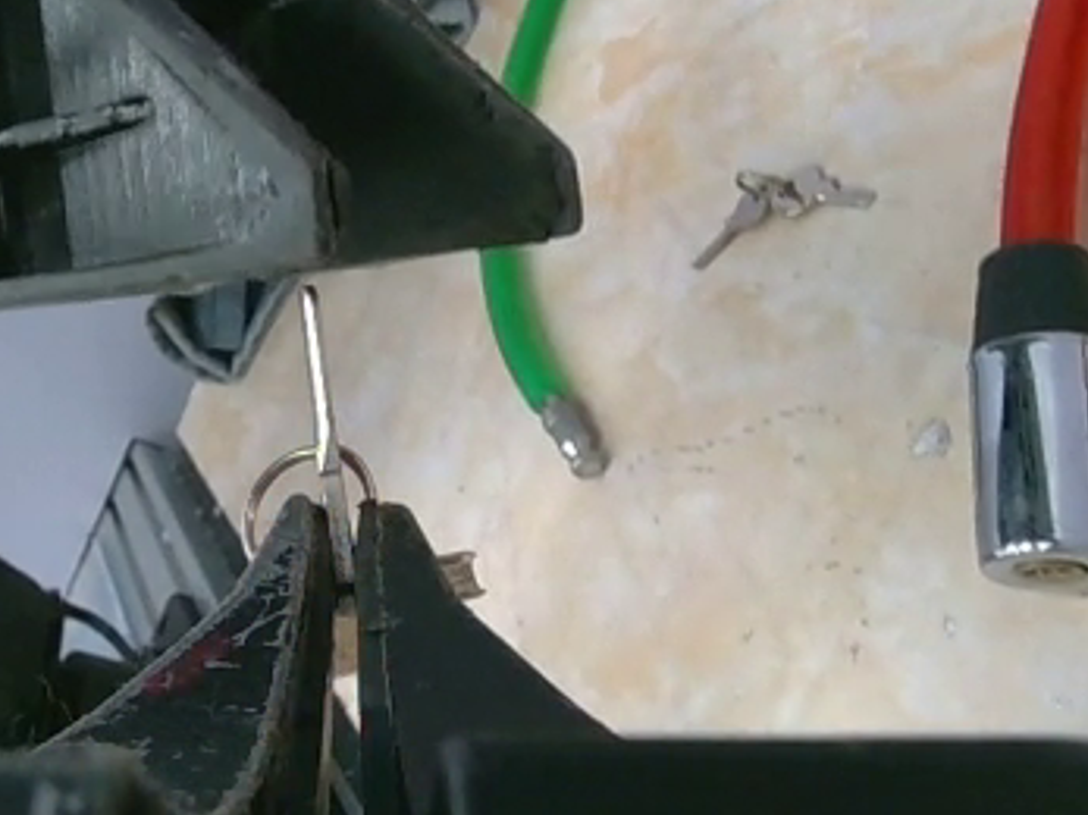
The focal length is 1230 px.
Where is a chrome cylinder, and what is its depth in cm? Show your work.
Position in the image: (1058, 487)
Edges: (1050, 333), (1061, 589)
Span in pixels = √((1061 - 1050)² + (589 - 333)²) = 256 px
Real span ≈ 4.3 cm
Depth = focal length × real span / span in pixels = 1230 × 4.3 / 256 = 20.7 cm
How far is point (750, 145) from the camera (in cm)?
33.8
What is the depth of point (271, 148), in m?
0.146
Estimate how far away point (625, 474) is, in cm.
33.8
